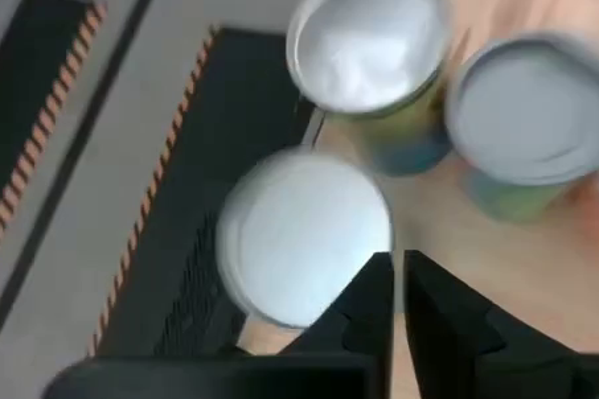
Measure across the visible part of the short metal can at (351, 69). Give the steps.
Actual span ≈ 5.7 cm
Opposite edges: (290, 69), (442, 69)
Span in the image = 442 − 290 = 152 px
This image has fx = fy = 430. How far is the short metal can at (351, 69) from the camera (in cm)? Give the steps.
Depth = focal length × actual span / span in the image = 430 × 5.7 / 152 = 16.1 cm
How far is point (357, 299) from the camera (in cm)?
7.7
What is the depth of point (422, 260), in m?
0.098
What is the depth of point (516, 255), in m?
0.223
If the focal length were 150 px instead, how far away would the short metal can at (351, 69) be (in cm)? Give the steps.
Depth = focal length × actual span / span in the image = 150 × 5.7 / 152 = 5.6 cm
